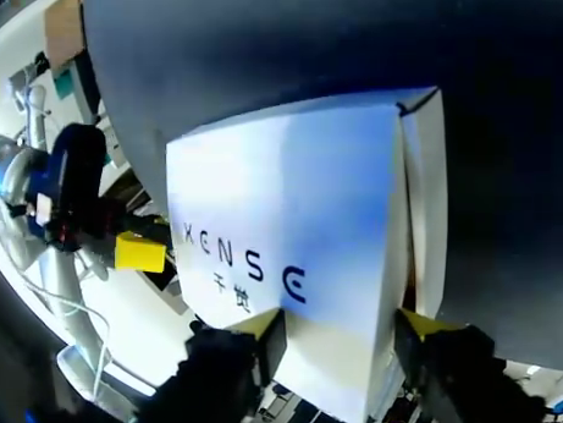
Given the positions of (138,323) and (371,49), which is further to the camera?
(138,323)

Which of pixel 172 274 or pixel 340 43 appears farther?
pixel 172 274

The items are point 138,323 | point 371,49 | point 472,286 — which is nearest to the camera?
point 371,49

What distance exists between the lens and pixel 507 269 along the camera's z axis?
0.096m

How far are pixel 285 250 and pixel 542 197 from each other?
116 mm

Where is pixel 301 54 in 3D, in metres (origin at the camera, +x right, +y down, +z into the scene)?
(0.006, -0.078, 0.110)

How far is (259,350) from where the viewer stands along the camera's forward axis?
0.083 meters

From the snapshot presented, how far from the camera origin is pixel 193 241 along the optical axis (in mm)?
181

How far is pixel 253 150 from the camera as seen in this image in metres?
0.109

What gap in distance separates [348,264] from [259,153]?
58 millimetres

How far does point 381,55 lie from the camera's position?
8.5 cm

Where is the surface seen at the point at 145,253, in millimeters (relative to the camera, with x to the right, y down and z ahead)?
(-103, 30, 171)

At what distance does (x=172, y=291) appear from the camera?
3.199 meters

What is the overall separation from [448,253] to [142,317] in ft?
12.079

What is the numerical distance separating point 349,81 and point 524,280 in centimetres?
14.4

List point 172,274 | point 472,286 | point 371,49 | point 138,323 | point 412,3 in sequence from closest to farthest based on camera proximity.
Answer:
point 412,3 < point 371,49 < point 472,286 < point 172,274 < point 138,323

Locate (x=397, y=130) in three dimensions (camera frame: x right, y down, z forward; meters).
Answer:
(0.032, -0.023, 0.064)

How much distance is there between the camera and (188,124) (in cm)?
23.4

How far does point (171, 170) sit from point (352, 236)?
0.167 metres

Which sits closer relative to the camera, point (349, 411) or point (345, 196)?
point (345, 196)

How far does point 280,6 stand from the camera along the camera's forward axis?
99 millimetres

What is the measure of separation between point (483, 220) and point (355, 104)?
8.5 centimetres

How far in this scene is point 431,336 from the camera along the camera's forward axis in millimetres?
69
